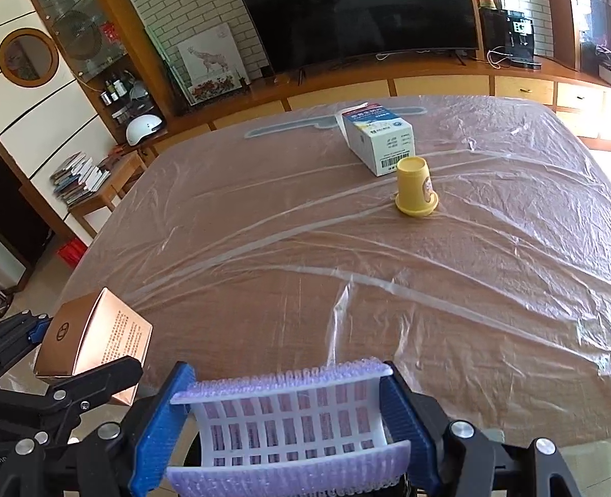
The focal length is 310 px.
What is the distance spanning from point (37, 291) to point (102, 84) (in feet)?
6.17

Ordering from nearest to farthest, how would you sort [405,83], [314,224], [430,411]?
1. [430,411]
2. [314,224]
3. [405,83]

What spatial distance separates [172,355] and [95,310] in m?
0.09

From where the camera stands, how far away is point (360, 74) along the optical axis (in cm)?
149.7

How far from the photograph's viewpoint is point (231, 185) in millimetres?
370

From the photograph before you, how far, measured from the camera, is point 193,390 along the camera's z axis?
0.296ft

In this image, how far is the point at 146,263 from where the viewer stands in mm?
312

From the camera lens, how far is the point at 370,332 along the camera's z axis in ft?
0.62

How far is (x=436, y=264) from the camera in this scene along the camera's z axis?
21.1 centimetres

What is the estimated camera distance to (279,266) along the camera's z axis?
251mm

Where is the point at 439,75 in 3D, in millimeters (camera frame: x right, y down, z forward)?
(709, -940, 1377)

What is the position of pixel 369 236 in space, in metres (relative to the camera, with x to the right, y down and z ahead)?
(0.051, -0.010, 0.247)

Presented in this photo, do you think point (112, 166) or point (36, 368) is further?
point (112, 166)

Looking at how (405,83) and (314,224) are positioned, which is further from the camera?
(405,83)

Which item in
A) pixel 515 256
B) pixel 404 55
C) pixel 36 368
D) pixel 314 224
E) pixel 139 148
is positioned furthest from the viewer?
pixel 139 148

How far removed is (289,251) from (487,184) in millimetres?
196

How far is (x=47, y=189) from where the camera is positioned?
1.45 metres

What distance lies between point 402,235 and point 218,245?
168 millimetres

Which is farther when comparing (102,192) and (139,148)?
(139,148)

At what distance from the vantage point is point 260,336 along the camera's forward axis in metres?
0.21

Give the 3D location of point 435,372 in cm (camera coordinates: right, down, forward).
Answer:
(7.7, 6.9, 16.1)

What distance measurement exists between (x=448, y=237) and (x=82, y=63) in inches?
103.42

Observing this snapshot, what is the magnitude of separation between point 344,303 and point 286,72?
182.8 cm
